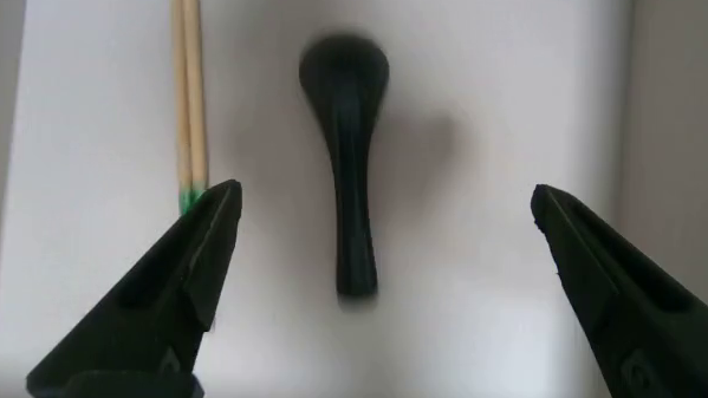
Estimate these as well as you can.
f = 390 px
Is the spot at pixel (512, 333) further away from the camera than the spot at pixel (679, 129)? Yes
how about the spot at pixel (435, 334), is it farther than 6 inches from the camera Yes
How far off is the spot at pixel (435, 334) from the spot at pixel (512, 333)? 1.7 inches
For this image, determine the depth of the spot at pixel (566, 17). 8.1 inches
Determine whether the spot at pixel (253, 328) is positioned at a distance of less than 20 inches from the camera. Yes
